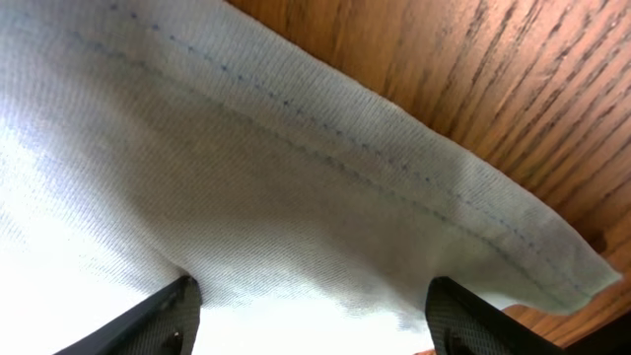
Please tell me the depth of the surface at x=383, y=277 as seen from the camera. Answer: 8.8 cm.
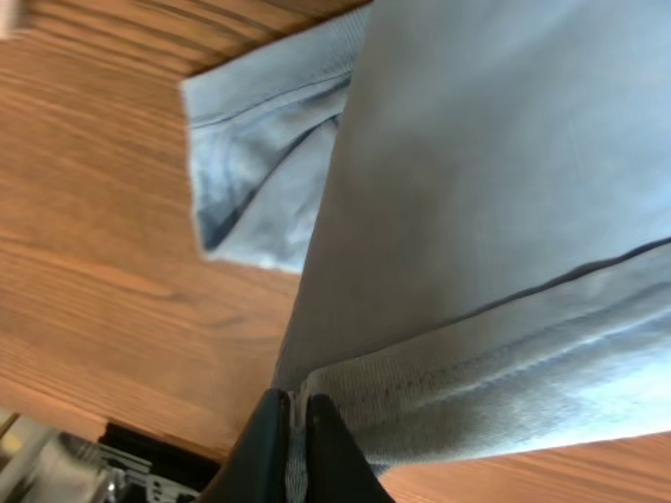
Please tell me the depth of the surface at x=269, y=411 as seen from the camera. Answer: 8.0 cm.
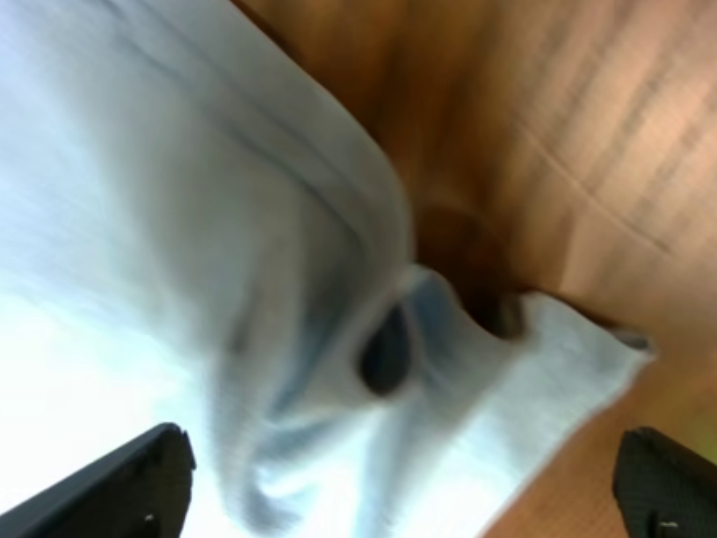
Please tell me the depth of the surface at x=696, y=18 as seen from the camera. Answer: 7.9 cm.
